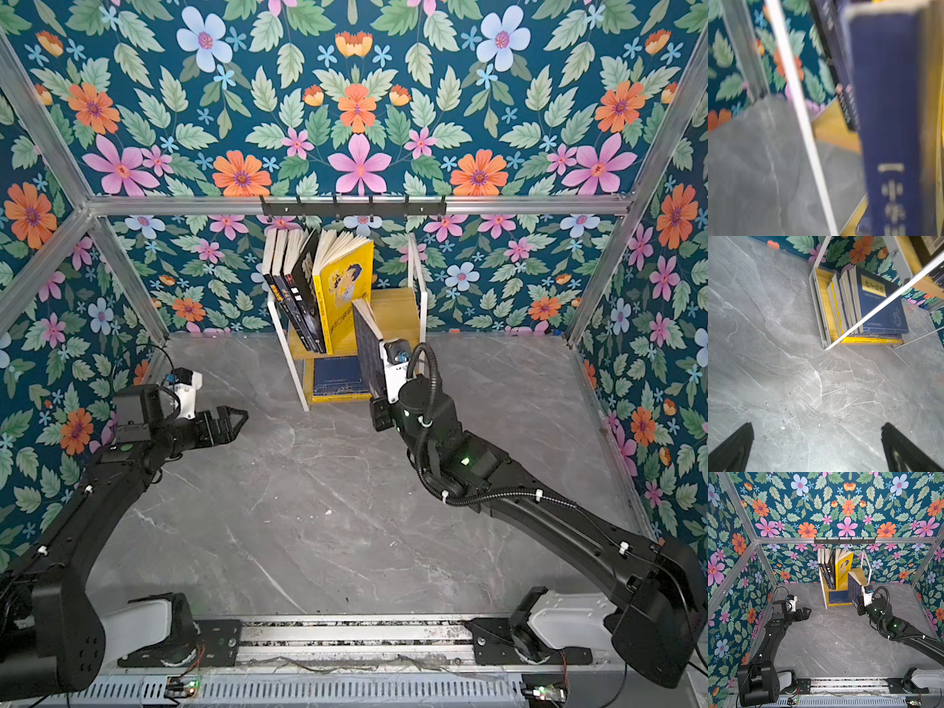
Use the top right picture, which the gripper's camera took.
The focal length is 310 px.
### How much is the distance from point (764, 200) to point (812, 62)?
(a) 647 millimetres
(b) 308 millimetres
b

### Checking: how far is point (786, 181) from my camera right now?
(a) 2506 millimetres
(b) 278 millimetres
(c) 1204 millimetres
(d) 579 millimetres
d

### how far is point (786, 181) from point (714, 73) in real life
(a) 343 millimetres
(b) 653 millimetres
a

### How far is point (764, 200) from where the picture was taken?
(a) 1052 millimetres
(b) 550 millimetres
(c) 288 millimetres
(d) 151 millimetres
b

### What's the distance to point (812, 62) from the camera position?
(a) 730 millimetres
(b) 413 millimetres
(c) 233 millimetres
a

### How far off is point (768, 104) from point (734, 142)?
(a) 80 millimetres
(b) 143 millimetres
b

